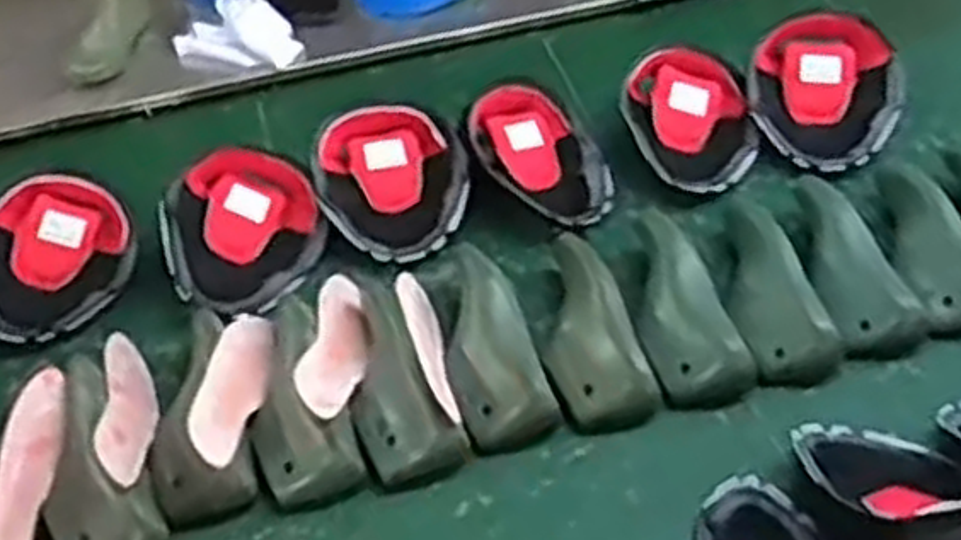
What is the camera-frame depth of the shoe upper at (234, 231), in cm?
96.9
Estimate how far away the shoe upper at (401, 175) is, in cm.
100.2
